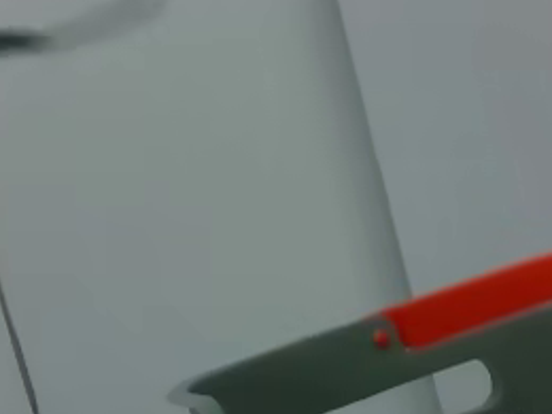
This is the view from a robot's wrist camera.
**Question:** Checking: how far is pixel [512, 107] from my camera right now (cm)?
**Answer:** That's 77.3 cm.

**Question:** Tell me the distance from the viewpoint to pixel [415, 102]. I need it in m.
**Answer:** Somewhere near 0.877 m.

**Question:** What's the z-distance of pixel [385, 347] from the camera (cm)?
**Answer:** It's 62.9 cm away.

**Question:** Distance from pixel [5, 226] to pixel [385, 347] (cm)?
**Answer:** Best guess: 33.9 cm.

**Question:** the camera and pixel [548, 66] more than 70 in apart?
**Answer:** no

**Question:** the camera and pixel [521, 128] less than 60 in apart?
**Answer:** yes

